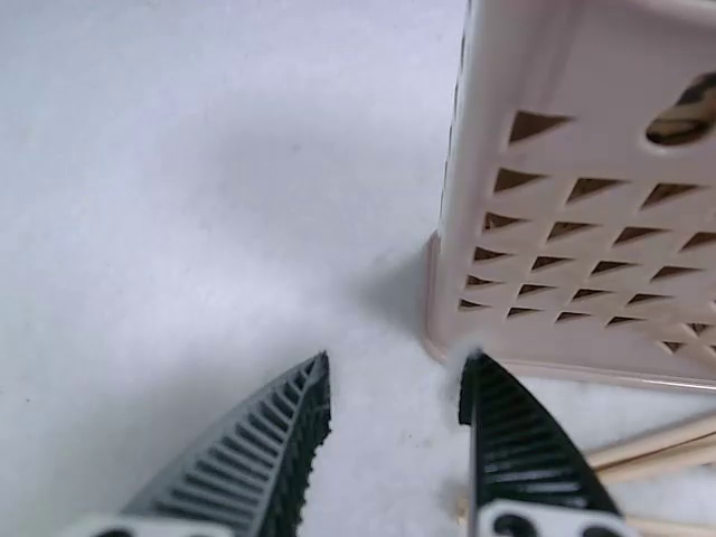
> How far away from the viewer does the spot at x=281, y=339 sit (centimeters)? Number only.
21.3
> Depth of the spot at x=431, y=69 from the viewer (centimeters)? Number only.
29.8
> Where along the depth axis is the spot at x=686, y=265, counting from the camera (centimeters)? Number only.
12.2
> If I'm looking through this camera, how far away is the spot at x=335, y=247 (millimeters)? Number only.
236
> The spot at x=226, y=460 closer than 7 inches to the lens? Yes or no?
Yes.
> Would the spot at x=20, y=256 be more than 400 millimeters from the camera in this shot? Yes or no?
No.
